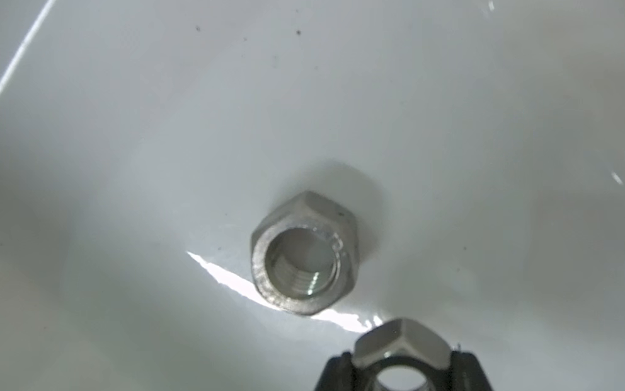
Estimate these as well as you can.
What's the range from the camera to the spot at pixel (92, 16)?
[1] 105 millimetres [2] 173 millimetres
1
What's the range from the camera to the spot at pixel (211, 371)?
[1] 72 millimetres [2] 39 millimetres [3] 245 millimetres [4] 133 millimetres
4
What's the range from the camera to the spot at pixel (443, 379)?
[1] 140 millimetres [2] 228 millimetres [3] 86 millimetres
3
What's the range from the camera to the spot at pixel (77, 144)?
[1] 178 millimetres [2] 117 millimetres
2
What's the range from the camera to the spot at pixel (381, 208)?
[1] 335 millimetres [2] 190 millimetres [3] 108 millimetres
3
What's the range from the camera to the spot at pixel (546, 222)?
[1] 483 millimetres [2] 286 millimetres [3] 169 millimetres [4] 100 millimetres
4
